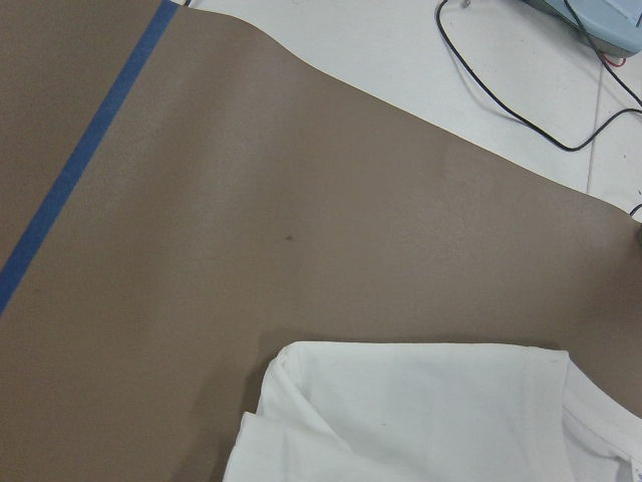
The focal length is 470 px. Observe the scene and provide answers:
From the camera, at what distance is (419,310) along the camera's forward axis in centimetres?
28.1

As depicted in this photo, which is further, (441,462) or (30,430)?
(441,462)

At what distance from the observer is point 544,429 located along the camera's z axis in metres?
0.28

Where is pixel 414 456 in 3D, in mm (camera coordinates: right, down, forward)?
(51, 116, 254)

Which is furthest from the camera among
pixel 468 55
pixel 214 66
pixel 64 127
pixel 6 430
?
pixel 468 55

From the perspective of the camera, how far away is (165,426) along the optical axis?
226 millimetres

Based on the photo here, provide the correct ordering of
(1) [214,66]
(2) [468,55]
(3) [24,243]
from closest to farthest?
(3) [24,243] → (1) [214,66] → (2) [468,55]

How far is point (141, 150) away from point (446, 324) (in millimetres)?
205

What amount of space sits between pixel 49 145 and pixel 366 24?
332 millimetres

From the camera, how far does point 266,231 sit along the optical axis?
26.8 cm

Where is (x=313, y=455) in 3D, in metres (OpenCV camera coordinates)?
(-0.004, 0.108, 0.239)

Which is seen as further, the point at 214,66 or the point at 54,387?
the point at 214,66

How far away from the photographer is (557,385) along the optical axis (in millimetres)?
287

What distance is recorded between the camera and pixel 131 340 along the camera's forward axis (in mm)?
233

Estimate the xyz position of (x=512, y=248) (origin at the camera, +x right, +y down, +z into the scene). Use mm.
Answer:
(127, 3, 312)

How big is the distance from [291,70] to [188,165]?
0.10 m

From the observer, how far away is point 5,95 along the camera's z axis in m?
0.25

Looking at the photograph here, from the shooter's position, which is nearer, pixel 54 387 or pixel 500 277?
pixel 54 387

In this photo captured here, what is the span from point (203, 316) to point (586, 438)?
0.24 metres

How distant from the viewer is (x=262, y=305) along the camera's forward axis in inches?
10.07

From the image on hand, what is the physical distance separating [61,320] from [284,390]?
0.376 ft

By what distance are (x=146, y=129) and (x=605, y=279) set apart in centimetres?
31.7

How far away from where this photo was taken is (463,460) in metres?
0.26
